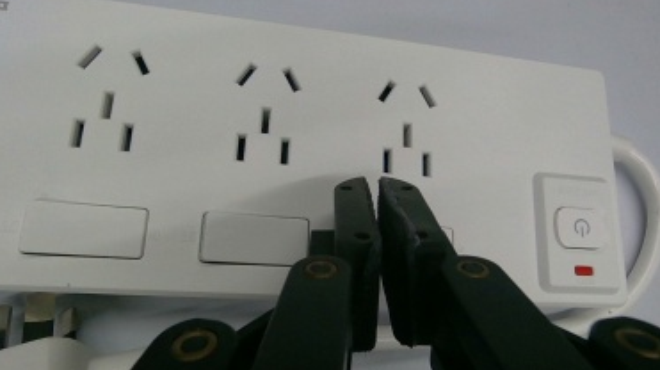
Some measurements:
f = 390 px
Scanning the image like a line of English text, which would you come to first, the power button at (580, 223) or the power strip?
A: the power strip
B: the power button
A: the power strip
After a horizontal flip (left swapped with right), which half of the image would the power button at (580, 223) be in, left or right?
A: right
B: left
B: left
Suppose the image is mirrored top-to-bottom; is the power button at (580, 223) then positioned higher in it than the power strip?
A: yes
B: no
A: yes
